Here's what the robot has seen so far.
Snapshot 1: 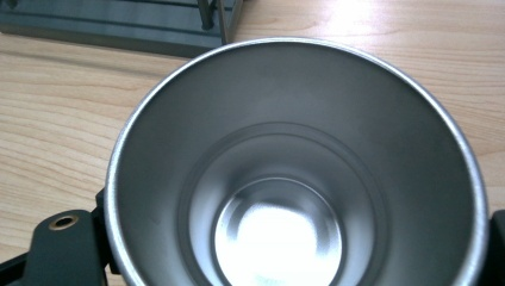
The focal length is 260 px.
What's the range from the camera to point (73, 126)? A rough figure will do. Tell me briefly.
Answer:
Around 0.18 meters.
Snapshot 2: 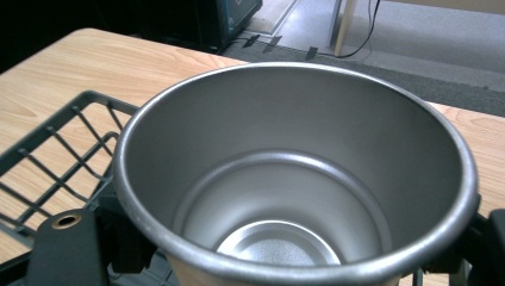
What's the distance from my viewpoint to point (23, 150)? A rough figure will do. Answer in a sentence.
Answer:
Its depth is about 0.15 meters.
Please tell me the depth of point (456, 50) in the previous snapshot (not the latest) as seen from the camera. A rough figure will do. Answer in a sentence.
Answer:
It's about 0.18 meters away.
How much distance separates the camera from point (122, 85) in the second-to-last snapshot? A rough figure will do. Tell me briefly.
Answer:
Looks like 0.19 meters.
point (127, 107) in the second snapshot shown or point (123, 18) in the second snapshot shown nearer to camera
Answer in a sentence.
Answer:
That's point (127, 107) in the second snapshot shown.
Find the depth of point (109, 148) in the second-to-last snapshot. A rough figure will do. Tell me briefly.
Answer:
Roughly 0.17 meters from the viewpoint.
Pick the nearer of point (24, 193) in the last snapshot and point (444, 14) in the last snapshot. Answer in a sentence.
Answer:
The closer one is point (24, 193) in the last snapshot.
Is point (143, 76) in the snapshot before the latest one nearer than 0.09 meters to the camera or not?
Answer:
no
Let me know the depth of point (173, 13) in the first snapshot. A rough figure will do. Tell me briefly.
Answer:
Approximately 0.20 meters.
